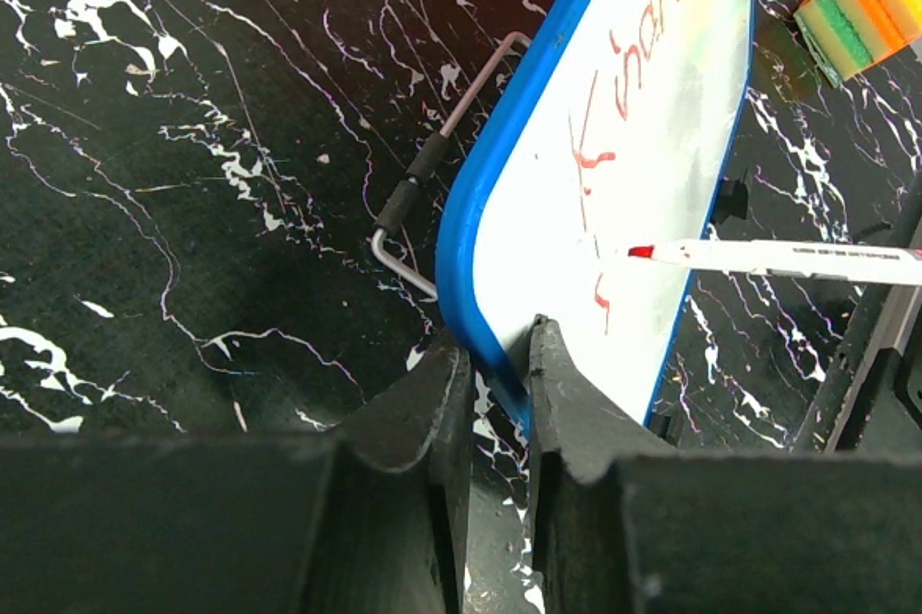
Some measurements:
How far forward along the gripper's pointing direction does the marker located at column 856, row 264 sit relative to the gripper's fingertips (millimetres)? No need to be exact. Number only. 24
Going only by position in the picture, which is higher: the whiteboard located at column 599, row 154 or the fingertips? the whiteboard located at column 599, row 154
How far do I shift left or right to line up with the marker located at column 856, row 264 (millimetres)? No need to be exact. right by 98
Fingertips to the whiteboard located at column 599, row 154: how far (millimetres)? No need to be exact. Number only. 54
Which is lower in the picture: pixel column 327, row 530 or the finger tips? pixel column 327, row 530
